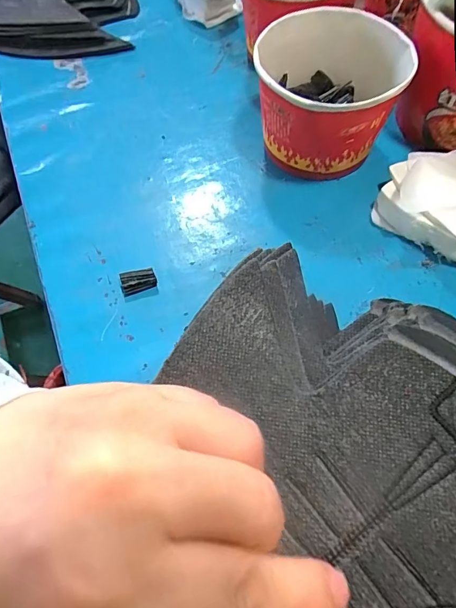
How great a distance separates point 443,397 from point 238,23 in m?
0.500

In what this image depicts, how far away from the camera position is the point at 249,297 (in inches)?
7.29

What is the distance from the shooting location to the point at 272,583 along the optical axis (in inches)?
4.50

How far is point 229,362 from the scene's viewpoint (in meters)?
0.176

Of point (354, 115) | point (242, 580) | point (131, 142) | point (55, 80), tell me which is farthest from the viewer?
point (55, 80)

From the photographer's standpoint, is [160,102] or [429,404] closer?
[429,404]

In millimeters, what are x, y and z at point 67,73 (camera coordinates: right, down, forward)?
(-168, -242, 436)

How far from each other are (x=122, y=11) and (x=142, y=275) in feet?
1.196

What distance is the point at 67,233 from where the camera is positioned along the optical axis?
34.3cm

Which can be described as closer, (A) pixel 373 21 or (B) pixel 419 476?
(B) pixel 419 476

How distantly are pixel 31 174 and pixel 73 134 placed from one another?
56 millimetres

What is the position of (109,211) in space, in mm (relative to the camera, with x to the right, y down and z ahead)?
(-100, -78, 352)

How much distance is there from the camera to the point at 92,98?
415 millimetres

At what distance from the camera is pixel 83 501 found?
10.3 cm

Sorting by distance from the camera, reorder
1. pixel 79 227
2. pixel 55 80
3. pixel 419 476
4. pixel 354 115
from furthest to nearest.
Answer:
pixel 55 80, pixel 79 227, pixel 354 115, pixel 419 476

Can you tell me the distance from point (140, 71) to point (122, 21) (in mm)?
90

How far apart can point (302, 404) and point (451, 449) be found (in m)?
0.057

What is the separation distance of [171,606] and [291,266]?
14.6cm

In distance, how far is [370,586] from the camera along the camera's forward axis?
0.144m

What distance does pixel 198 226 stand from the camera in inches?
13.68

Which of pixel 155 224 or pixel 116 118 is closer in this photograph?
pixel 155 224

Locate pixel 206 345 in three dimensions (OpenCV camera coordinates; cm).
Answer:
(-0.9, 1.8, 17.7)

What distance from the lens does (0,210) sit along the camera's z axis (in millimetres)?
671
